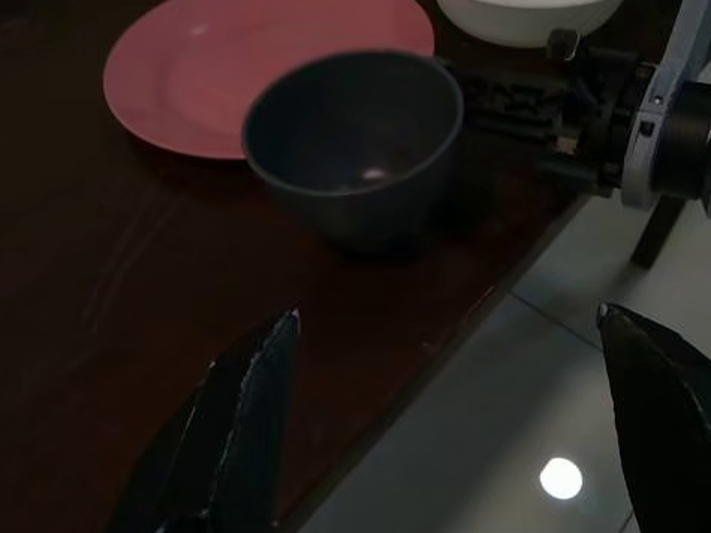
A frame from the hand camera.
In this picture, how far from the camera is pixel (307,202) (millimeters)?
254mm
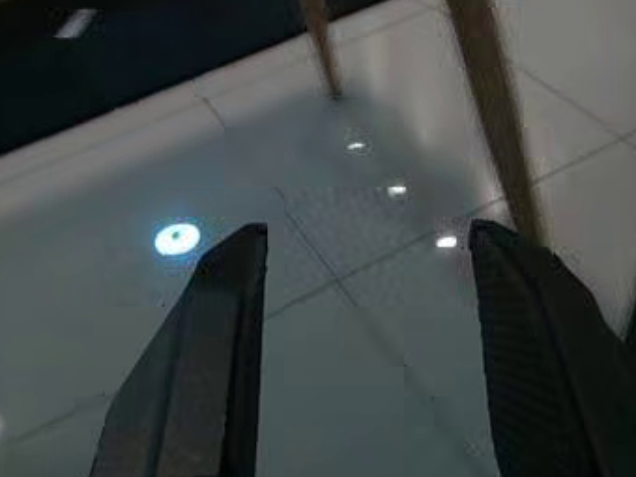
In this picture, how far from the camera is pixel (476,86) (millimeters)?
768mm
